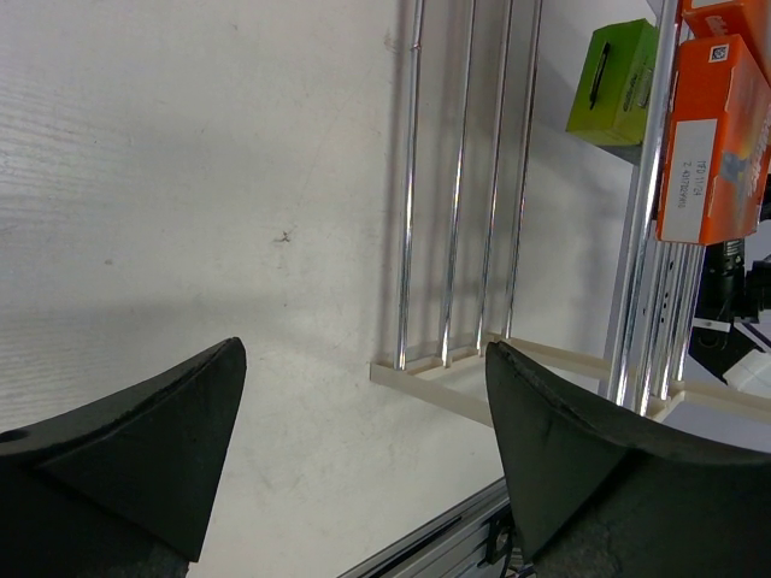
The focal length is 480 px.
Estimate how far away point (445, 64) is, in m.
0.400
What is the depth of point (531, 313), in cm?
60.0
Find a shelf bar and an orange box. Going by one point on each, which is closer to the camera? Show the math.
Shelf bar: pixel (407, 213), depth ≈ 37.6 cm
Orange box: pixel (718, 153), depth ≈ 22.4 cm
Depths: 22.4 < 37.6
Closer: orange box
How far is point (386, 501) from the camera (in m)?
0.442
